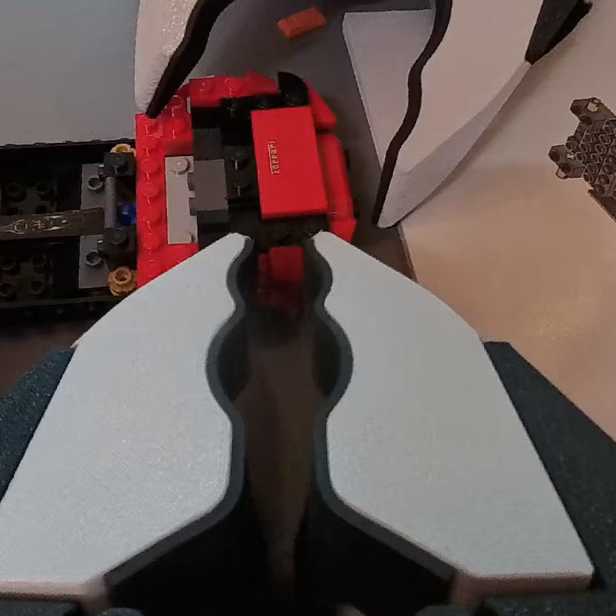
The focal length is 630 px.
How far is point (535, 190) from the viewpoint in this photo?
0.190m

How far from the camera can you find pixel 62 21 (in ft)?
0.691

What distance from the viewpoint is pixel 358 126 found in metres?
0.198

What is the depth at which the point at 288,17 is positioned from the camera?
0.701ft

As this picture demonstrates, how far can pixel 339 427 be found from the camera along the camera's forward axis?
8.2 centimetres

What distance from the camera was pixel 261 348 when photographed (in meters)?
0.166
